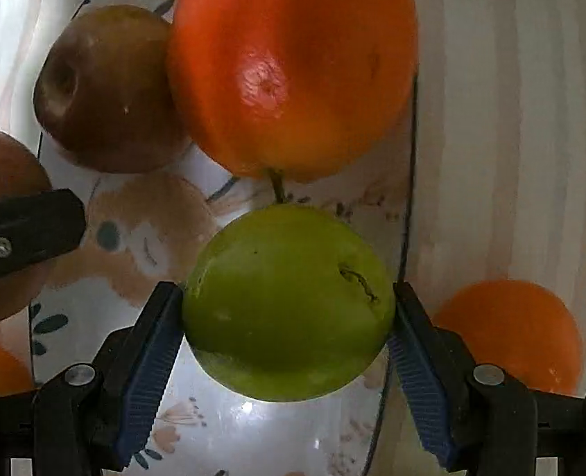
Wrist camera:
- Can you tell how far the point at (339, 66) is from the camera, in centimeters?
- I'd say 9.8 centimeters.
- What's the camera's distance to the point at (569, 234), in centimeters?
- Depth: 15.4 centimeters.
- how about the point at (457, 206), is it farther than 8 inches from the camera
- no
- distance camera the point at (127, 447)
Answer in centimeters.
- 6.6 centimeters from the camera.
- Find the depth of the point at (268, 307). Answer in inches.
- 3.6 inches, roughly.
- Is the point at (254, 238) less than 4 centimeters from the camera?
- no
